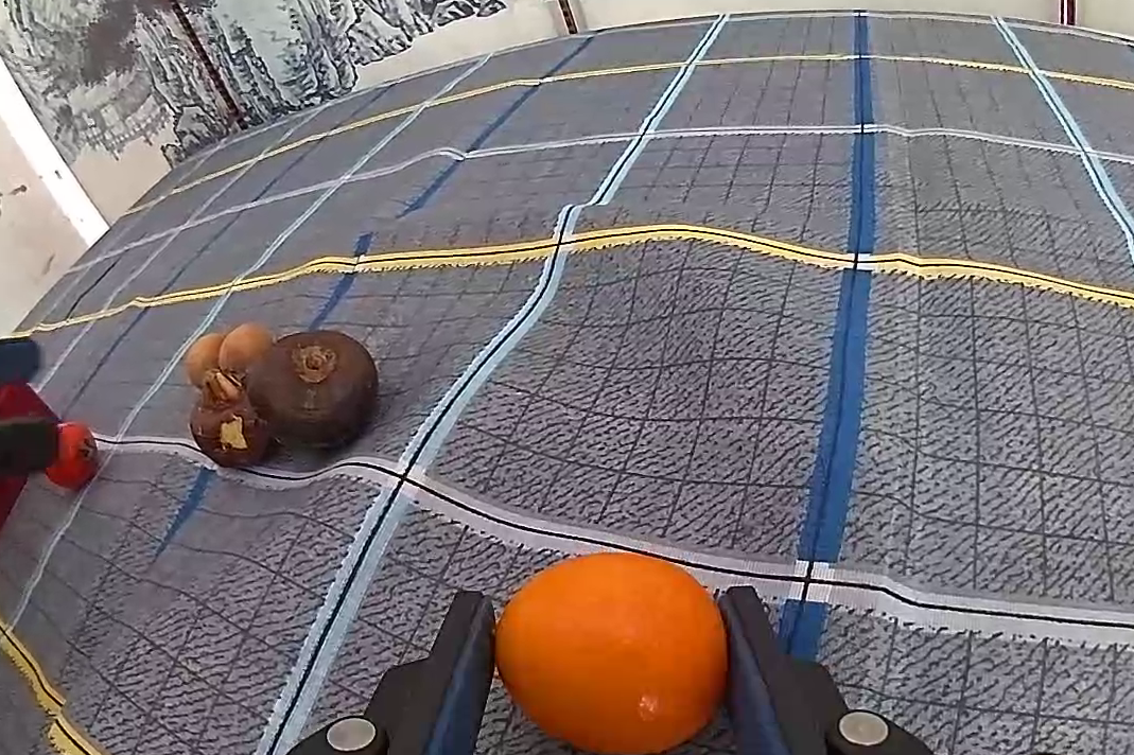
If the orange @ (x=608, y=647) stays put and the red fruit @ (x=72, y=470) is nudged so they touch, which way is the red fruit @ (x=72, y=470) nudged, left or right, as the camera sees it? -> Right.
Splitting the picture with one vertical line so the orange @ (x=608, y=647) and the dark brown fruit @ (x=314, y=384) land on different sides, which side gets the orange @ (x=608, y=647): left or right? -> Right.
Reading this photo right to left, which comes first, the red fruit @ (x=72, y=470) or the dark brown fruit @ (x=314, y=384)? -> The dark brown fruit.
